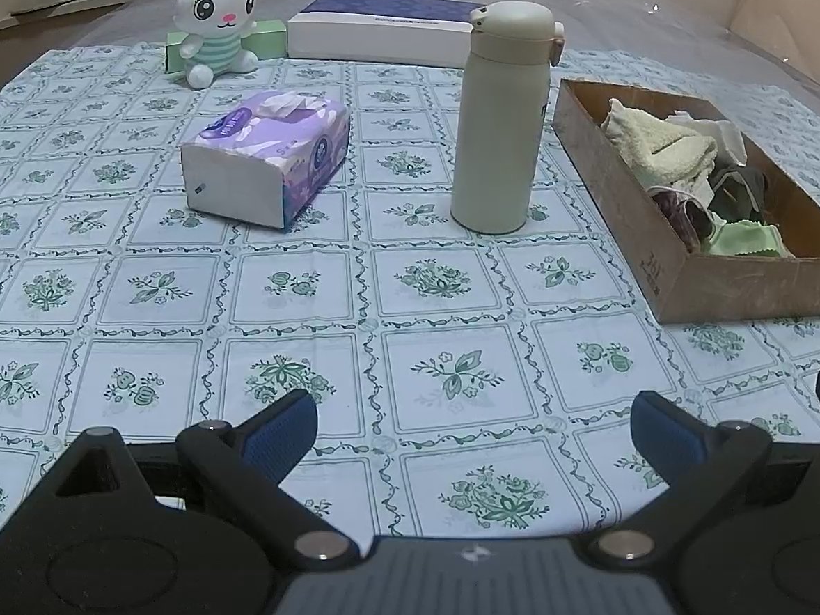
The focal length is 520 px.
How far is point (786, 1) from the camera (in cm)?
140.5
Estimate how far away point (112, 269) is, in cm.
32.6
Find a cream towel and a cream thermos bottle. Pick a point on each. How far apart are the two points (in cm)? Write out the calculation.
Cream towel: at (663, 149), depth ≈ 49.7 cm
Cream thermos bottle: at (500, 117), depth ≈ 37.4 cm
Gap in the image plane ≈ 17.3 cm
Depth gap = 49.7 - 37.4 = 12.3 cm
Straight-line distance = √(gap in the image plane² + depth gap²) = √(17.3² + 12.3²) = 21.2 cm
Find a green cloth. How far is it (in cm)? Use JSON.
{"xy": [746, 241], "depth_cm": 37.3}
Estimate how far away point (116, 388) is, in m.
0.254
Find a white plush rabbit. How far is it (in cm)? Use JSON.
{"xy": [218, 12], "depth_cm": 54.9}
